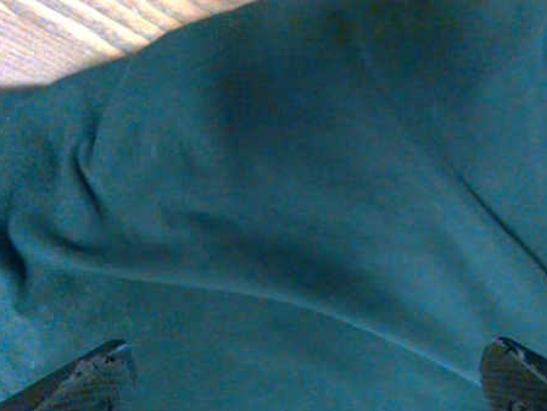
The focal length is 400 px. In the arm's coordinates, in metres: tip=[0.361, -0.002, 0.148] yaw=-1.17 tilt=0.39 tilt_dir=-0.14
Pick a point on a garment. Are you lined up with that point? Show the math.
Garment: pixel (357, 184)
Going straight down, the gripper lands at: (256, 242)
Error right in the image: about 0.065 m
Error up in the image: about 0.035 m
Image right, in the arm's axes = (cos(yaw), sin(yaw)) = (cos(-1.17), sin(-1.17)) = (0.390, -0.921)
Image up, in the arm's axes = (-sin(yaw), cos(yaw)) = (0.921, 0.390)
Move = error right * image right + error up * image up = 0.065 * (0.390, -0.921) + 0.035 * (0.921, 0.390) = (0.058, -0.046) m
New position = tip + move = (0.361, -0.002) + (0.058, -0.046) = (0.419, -0.048) m
Length of the move = sqrt(0.058^2 + (-0.046)^2) = 0.074 m
Lined up (within 0.02 m)? 0.074 >= 0.02, so no
